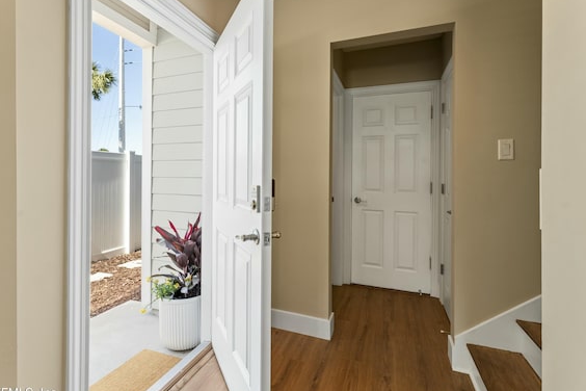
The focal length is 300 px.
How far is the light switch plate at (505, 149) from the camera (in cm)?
169.2
